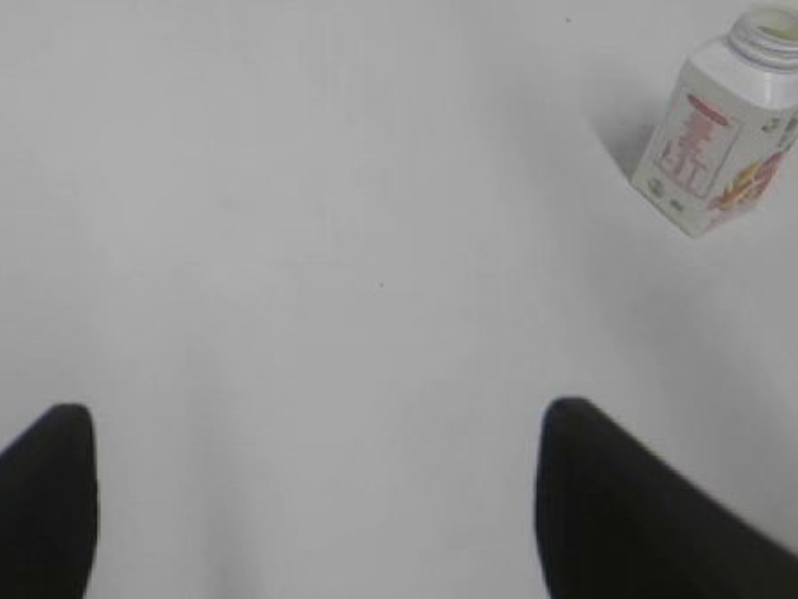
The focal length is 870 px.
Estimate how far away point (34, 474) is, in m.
0.097
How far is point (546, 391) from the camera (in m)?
0.391
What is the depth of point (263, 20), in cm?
58.1
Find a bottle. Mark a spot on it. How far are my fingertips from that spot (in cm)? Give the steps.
Where the fingertips would meet: pixel (318, 466), depth ≈ 12.0 cm
Bottle: pixel (747, 92), depth ≈ 38.4 cm
Forward = object depth - fingertip depth = 38.4 - 12.0 = 26.4 cm
Right of the fingertips ≈ 19.4 cm
Down from the fingertips ≈ -8.7 cm
Straight-line distance = √(forward² + right² + down²) = √(26.4² + 19.4² + (-8.7)²) = 33.9 cm
